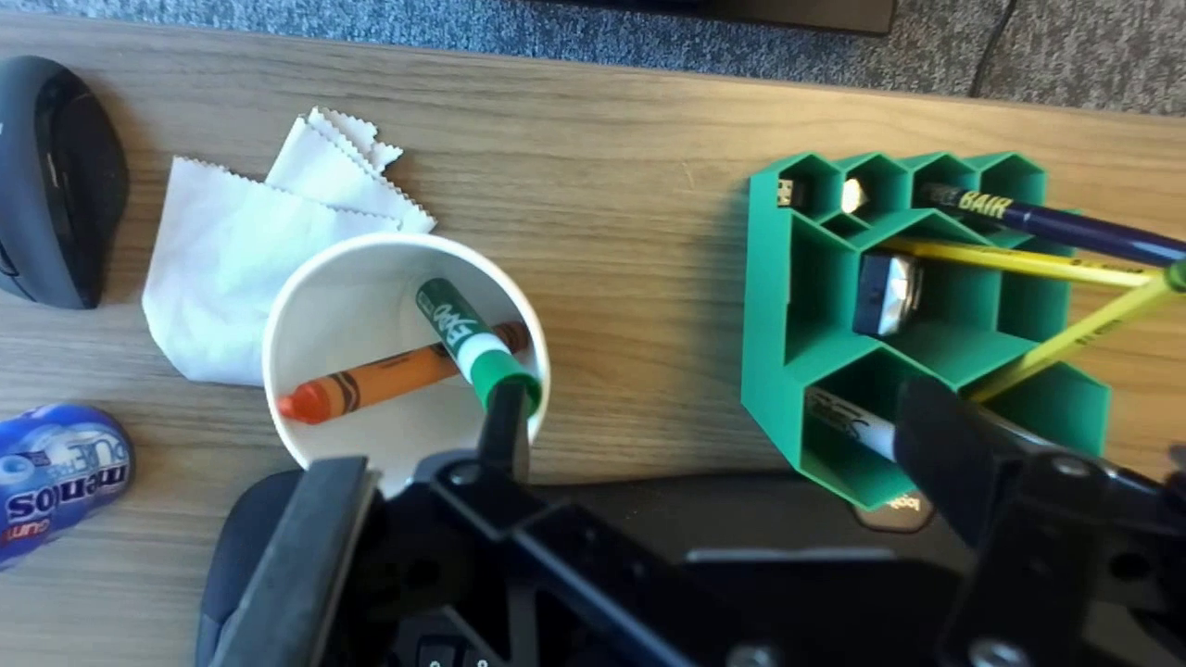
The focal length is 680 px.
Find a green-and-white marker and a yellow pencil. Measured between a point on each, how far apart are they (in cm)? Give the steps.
Green-and-white marker: pixel (479, 353), depth ~ 22.3 cm
Yellow pencil: pixel (1126, 307), depth ~ 18.0 cm
Difference in the image plane ~ 17.9 cm
Depth difference = 22.3 - 18.0 = 4.3 cm
Total distance = sqrt(difference in the image plane**2 + depth difference**2) = sqrt(17.9**2 + 4.3**2) = 18.4 cm
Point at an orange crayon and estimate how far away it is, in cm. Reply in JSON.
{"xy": [347, 390], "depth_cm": 22.2}
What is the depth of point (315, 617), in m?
0.083
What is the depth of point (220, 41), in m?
0.300
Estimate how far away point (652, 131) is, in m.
0.304
